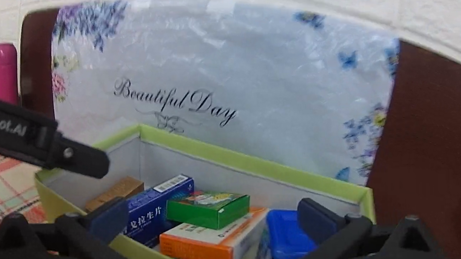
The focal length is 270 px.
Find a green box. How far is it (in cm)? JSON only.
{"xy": [211, 210], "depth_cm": 22.6}
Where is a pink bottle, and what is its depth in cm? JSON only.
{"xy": [4, 54], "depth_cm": 37.9}
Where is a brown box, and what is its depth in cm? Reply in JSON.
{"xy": [126, 187], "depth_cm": 29.8}
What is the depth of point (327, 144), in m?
0.25
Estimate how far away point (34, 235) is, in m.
0.07
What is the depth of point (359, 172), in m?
0.24
